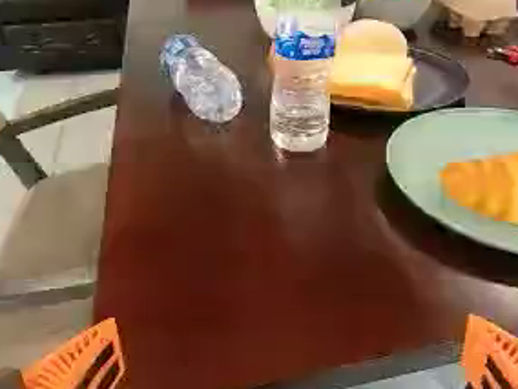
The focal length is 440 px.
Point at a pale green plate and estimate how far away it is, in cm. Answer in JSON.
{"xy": [422, 170], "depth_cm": 42.7}
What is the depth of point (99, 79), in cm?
239.6
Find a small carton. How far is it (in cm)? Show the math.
Location: (476, 6)
Endpoints: (447, 9), (517, 9)
Size in the image = 517 − 447 = 70 px
Physical size ≈ 11.4 cm
Depth = focal length × physical size / size in the image = 440 × 11.4 / 70 = 71.7 cm
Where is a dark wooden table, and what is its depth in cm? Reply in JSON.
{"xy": [223, 278], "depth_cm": 32.7}
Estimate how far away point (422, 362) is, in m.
0.297
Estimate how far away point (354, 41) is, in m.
0.596
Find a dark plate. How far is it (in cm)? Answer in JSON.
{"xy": [438, 77], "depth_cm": 61.4}
